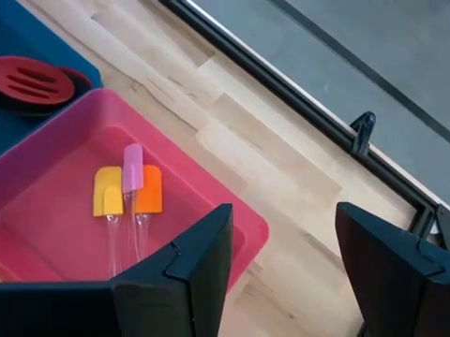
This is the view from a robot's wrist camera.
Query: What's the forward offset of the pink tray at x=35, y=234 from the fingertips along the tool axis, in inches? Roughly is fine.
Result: 7 inches
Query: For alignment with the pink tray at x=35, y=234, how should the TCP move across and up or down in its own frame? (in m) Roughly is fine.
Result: left by 0.26 metres; down by 0.13 metres
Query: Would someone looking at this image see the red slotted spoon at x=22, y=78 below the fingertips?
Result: no
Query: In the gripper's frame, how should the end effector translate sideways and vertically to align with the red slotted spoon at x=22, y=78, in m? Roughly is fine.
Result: left by 0.29 metres; up by 0.03 metres
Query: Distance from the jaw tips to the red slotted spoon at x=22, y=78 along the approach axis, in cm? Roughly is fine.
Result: 26 centimetres
